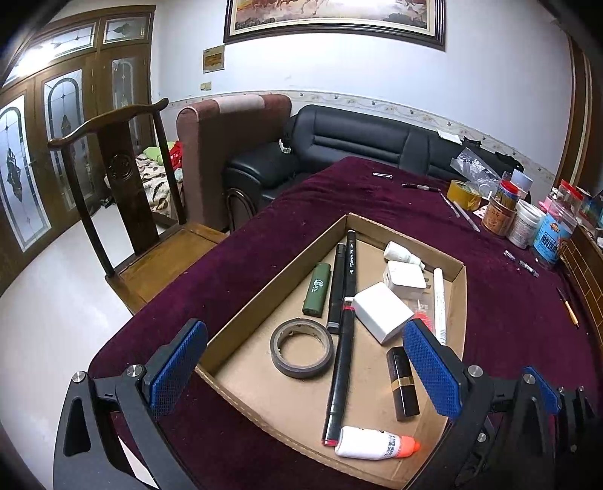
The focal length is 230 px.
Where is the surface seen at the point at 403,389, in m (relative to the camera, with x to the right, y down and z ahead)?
(0.090, 0.121, 0.167)

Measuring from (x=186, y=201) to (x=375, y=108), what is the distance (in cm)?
147.7

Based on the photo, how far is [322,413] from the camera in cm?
16.4

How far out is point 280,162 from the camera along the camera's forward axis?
1381 millimetres

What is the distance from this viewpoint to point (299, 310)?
0.819 ft

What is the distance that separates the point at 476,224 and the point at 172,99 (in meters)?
3.092

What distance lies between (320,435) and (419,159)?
1519 mm

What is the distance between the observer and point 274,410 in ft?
0.536

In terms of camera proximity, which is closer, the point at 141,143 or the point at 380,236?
the point at 380,236

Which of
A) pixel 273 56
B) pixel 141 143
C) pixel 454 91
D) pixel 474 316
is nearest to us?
pixel 474 316

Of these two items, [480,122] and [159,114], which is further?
[480,122]

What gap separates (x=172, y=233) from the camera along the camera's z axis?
77.9cm

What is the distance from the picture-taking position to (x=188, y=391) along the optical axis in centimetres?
16.3

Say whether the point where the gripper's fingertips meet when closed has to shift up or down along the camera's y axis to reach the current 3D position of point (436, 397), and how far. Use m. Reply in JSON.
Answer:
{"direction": "down", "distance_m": 0.020}

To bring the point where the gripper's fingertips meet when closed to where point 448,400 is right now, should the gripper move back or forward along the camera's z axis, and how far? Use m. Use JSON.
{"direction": "back", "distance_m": 0.073}

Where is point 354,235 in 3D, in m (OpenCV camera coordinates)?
(0.080, -0.029, 0.348)

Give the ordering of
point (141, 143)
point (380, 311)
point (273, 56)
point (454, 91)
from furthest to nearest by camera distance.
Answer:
point (141, 143), point (273, 56), point (454, 91), point (380, 311)

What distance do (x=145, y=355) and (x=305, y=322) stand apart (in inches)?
6.73

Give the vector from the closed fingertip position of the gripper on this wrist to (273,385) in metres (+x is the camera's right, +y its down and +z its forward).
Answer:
(-0.026, 0.082, 0.051)

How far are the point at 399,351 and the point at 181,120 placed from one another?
1.349 meters

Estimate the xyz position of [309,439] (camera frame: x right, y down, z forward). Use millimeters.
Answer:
(6, 152, 145)

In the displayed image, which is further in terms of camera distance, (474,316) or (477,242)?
(477,242)

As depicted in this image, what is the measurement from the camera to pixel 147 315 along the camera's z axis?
215 mm

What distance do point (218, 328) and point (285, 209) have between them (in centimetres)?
25.0

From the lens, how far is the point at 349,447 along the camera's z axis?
0.123 metres

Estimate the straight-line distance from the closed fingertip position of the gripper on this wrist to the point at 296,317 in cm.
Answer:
11.7

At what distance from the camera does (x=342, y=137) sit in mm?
1412
